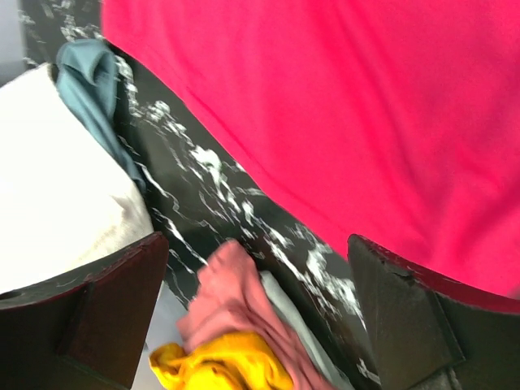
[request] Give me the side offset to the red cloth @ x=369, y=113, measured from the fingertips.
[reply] About 67 mm right, I think.
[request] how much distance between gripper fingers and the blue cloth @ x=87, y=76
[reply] 309 mm.
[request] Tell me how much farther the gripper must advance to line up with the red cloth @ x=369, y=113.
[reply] It's 81 mm.
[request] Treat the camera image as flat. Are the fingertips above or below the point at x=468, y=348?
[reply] In the camera image, the fingertips are above the point at x=468, y=348.
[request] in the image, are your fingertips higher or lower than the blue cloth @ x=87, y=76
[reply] In the image, the fingertips appear lower than the blue cloth @ x=87, y=76.
